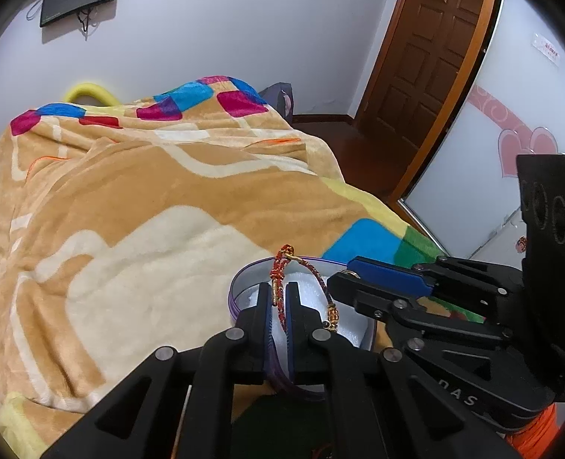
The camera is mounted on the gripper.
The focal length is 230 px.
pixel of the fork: not in frame
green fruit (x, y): not in view
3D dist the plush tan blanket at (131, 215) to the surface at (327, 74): 179 cm
